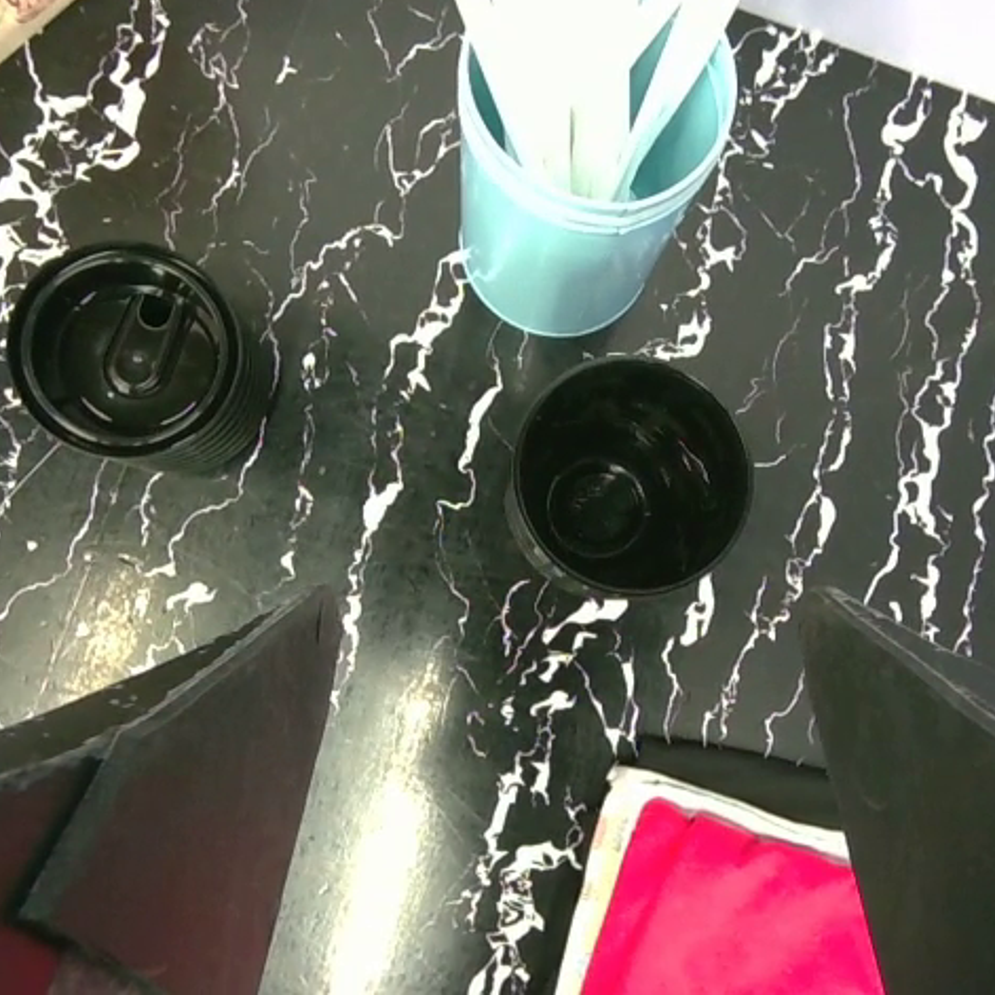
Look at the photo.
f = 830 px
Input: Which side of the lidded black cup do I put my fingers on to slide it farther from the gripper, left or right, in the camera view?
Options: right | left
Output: right
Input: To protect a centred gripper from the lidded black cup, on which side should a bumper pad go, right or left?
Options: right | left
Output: left
